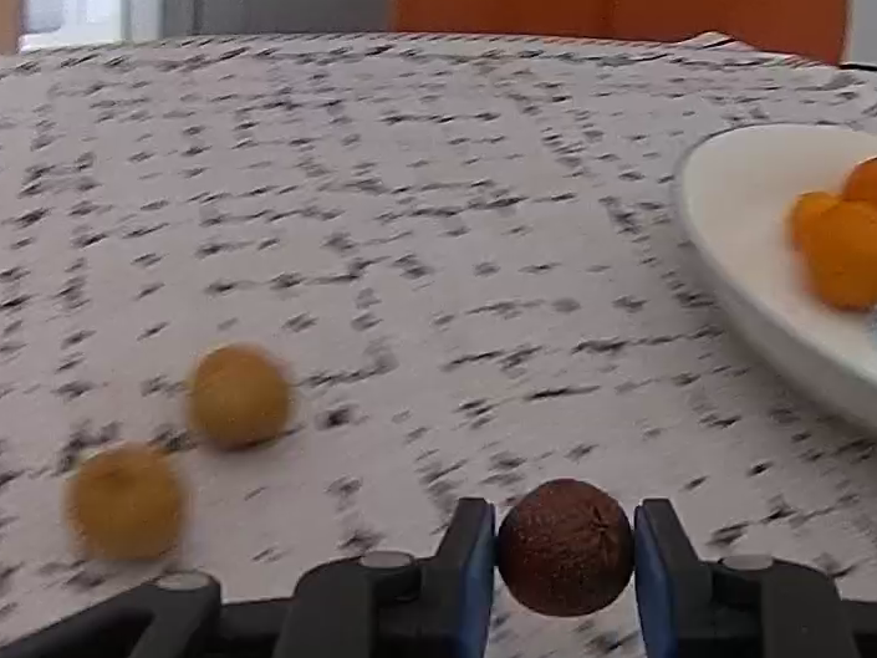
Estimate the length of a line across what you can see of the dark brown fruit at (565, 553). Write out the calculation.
Physical size ~ 2.2 cm
Opposite edges: (565, 479), (565, 617)
Size in pixels = 617 - 479 = 138 px
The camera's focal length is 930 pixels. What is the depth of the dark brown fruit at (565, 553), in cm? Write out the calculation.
Depth = focal length * physical size / size in pixels = 930 * 2.2 / 138 = 14.8 cm
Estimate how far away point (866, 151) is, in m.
0.390
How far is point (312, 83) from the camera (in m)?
0.423
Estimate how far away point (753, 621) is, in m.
0.100
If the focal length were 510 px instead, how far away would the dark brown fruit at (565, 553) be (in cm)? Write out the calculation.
Depth = focal length * physical size / size in pixels = 510 * 2.2 / 138 = 8.1 cm
